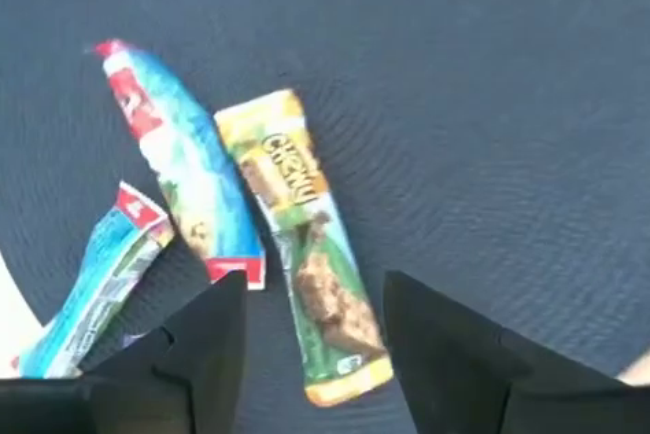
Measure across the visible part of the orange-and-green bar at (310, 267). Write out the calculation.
Physical size ≈ 13.6 cm
Edge pixels: (255, 100), (354, 397)
Size in pixels = √((354 - 255)² + (397 - 100)²) = 313 px
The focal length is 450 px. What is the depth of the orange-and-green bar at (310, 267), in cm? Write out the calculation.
Distance = focal length × physical size / size in pixels = 450 × 13.6 / 313 = 19.6 cm
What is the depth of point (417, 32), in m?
0.197
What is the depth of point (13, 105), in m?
0.258
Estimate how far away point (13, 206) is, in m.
0.258
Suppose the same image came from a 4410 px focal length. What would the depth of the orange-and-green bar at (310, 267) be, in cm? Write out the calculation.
Distance = focal length × physical size / size in pixels = 4410 × 13.6 / 313 = 191.6 cm
